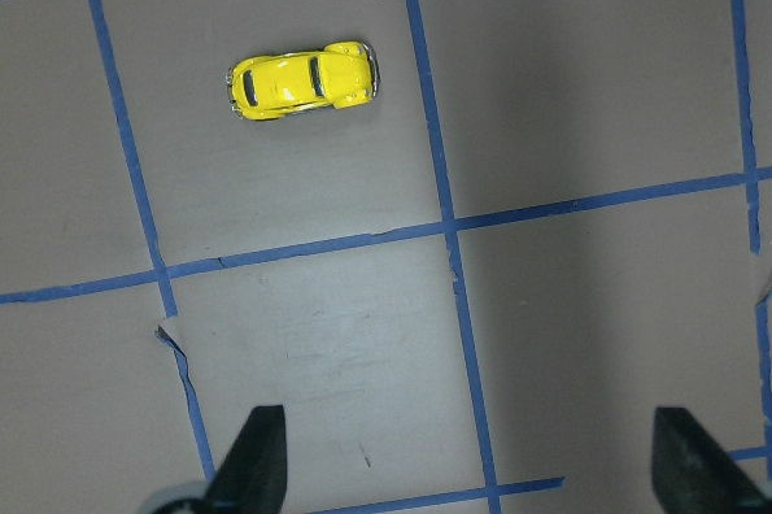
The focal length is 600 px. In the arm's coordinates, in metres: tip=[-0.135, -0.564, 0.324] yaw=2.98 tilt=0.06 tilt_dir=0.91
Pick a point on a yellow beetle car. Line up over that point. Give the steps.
Yellow beetle car: at (269, 86)
Going straight down, the gripper lands at: (445, 212)
Offset right in the picture ≈ -0.131 m
Offset up in the picture ≈ 0.100 m
Picture right, in the arm's axes = (cos(yaw), sin(yaw)) = (cos(2.98), sin(2.98)) = (-0.987, 0.161)
Picture up, in the arm's axes = (-sin(yaw), cos(yaw)) = (-0.161, -0.987)
Move = offset right × picture right + offset up × picture up = -0.131 × (-0.987, 0.161) + 0.100 × (-0.161, -0.987) = (0.113, -0.120) m
Goal = tip + move = (-0.135, -0.564) + (0.113, -0.120) = (-0.022, -0.684) m
Length of the move = √(0.113² + (-0.120)²) = 0.165 m
Already lined up (within 0.02 m)? 0.165 ≥ 0.02, so no
